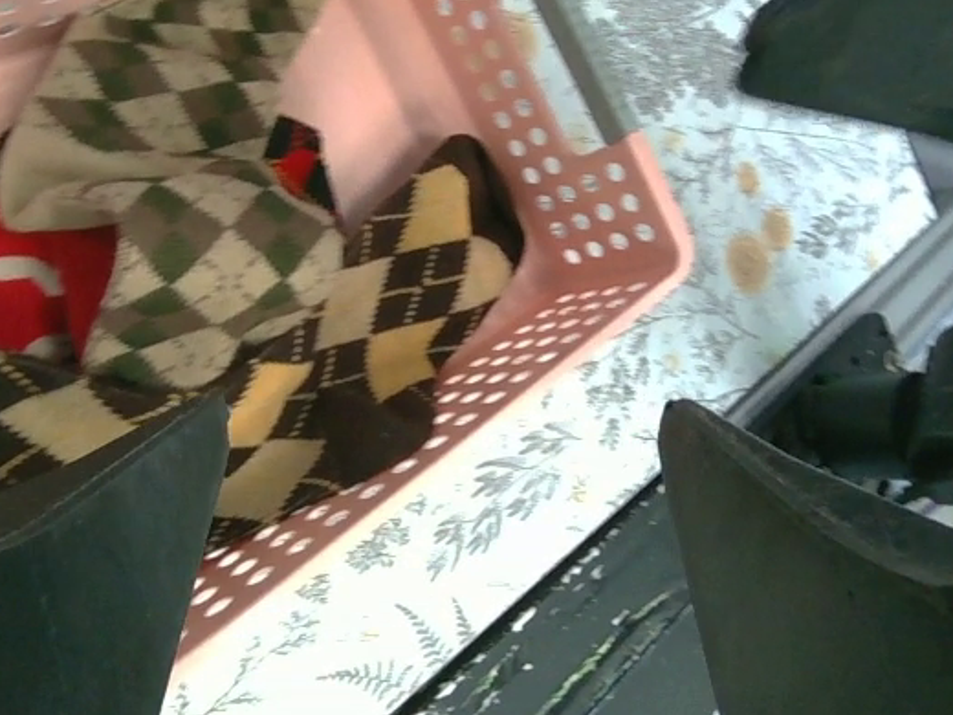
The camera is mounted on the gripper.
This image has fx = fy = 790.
Straight-line range from the fingertips to the brown-yellow argyle sock at (x=391, y=325): 194 millimeters.
The red sock at (x=26, y=277) lies ahead of the gripper tips, along the gripper axis, by 93 millimeters.
The separation between the fingertips and the beige-green argyle sock at (x=189, y=195) measures 121 millimeters.
I need to move sideways to line up with the red sock at (x=26, y=277), and the move is 140 millimeters to the left.
